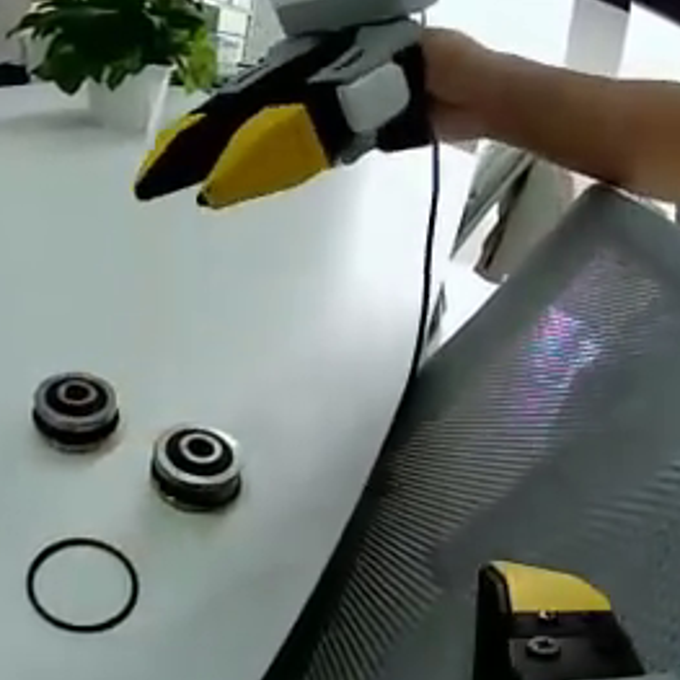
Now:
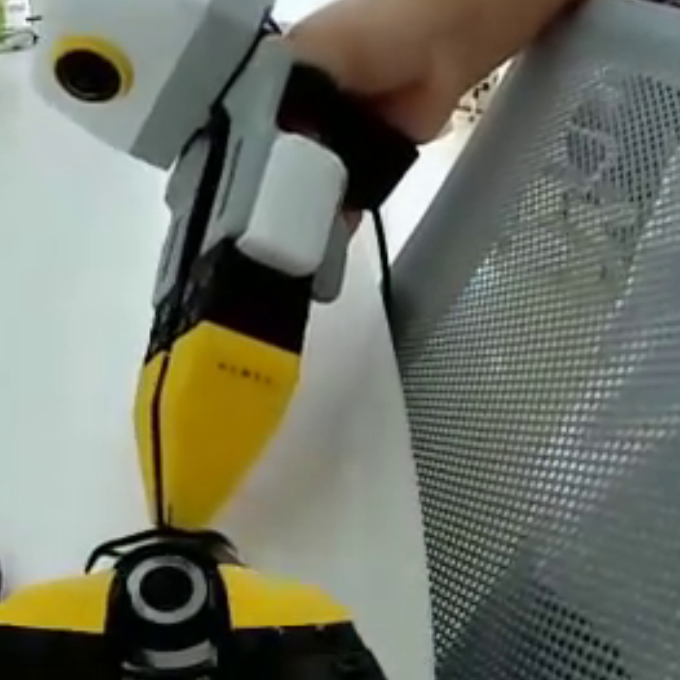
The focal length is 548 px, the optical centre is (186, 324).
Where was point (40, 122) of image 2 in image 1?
hidden
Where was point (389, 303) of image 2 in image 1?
[417, 378]
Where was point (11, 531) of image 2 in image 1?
[132, 409]
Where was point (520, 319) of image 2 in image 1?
[480, 400]
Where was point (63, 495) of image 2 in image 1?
[167, 402]
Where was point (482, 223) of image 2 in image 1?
[489, 338]
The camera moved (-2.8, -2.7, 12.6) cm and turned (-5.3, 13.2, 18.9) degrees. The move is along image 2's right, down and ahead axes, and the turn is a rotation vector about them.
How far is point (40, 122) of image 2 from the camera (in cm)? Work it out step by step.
Match in image 1: hidden, so can't triangulate
Estimated depth ≈ 59.6 cm
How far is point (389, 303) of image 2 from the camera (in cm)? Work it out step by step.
Match in image 1: (417, 378)
Lens distortion: too large to triangulate
Estimated depth ≈ 27.0 cm
